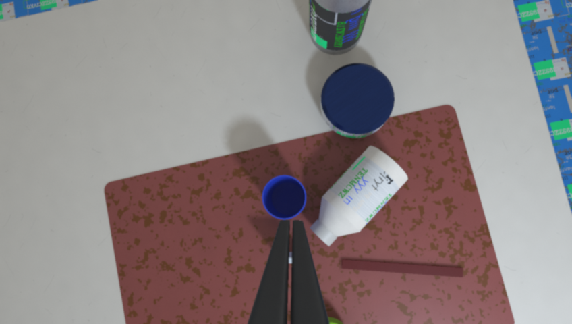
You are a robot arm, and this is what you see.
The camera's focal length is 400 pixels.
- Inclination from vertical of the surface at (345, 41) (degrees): 0
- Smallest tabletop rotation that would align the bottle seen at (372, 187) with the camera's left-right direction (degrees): 47
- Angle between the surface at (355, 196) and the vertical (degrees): 84
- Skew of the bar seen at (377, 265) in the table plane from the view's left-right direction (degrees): 4
